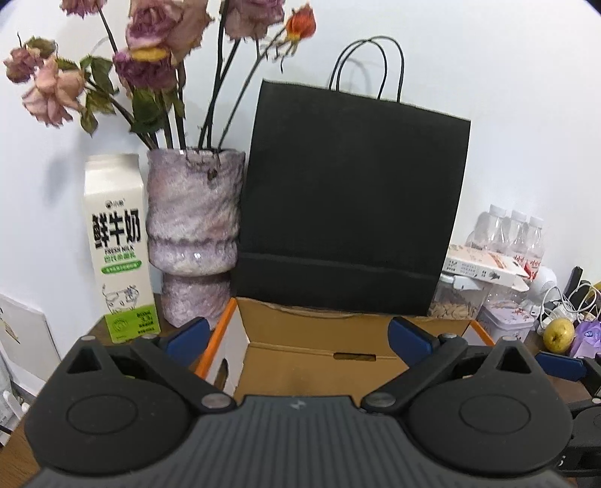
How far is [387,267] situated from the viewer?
327 mm

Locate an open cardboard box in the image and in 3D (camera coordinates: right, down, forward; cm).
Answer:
(319,360), at (2.6, 14.2, 34.0)

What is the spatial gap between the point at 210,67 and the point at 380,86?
0.846 feet

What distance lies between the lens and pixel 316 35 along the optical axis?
32.9 cm

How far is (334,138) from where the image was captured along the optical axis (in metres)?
0.286

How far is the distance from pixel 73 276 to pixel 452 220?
688mm

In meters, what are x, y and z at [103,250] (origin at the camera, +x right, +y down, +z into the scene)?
(-0.220, 0.000, 0.259)

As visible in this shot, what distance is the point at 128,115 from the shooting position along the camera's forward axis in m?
0.245

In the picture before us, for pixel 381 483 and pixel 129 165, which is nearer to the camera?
pixel 381 483

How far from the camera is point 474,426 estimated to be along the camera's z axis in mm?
43

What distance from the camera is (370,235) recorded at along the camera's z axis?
316mm

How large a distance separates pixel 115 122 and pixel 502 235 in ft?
2.350

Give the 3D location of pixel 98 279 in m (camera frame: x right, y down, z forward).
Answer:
(-0.232, 0.034, 0.264)

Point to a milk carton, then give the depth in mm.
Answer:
(116, 247), 269 mm

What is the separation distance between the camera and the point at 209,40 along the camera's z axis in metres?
0.326

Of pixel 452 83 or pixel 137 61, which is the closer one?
pixel 137 61

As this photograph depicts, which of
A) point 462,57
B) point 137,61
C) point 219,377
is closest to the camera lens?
point 137,61

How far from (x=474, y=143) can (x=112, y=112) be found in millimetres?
527

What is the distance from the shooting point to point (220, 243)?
32.3 cm
